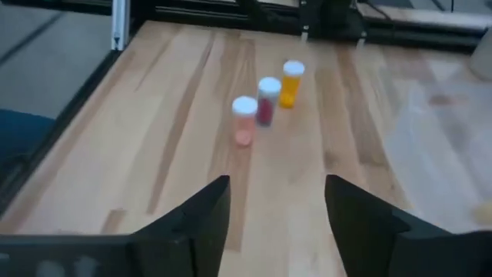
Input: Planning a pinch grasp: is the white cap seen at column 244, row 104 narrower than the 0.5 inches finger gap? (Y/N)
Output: N
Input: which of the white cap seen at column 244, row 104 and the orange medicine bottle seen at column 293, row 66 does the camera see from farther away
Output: the orange medicine bottle
